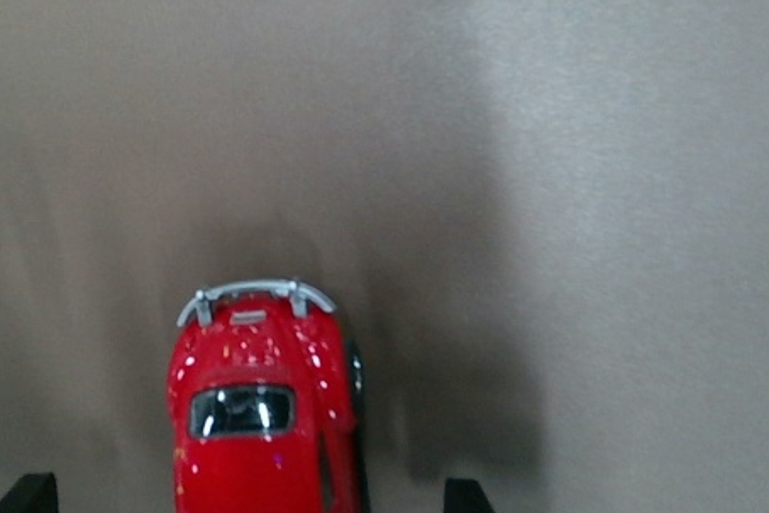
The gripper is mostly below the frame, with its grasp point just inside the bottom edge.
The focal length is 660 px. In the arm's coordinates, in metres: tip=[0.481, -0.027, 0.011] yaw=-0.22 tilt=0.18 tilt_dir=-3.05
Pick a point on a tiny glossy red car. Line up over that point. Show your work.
Tiny glossy red car: at (265, 371)
Where the gripper would land: (257, 495)
Offset right in the image ≈ 0.005 m
Offset up in the image ≈ 0.037 m
Image right, in the arm's axes = (cos(yaw), sin(yaw)) = (cos(-0.22), sin(-0.22)) = (0.976, -0.218)
Image up, in the arm's axes = (-sin(yaw), cos(yaw)) = (0.218, 0.976)
Move = offset right · image right + offset up · image up = 0.005 · (0.976, -0.218) + 0.037 · (0.218, 0.976) = (0.013, 0.035) m
Goal = tip + move = (0.481, -0.027) + (0.013, 0.035) = (0.494, 0.008) m
Length of the move = √(0.013² + 0.035²) = 0.037 m
Lined up before moving (within 0.02 m)? 0.037 ≥ 0.02, so no
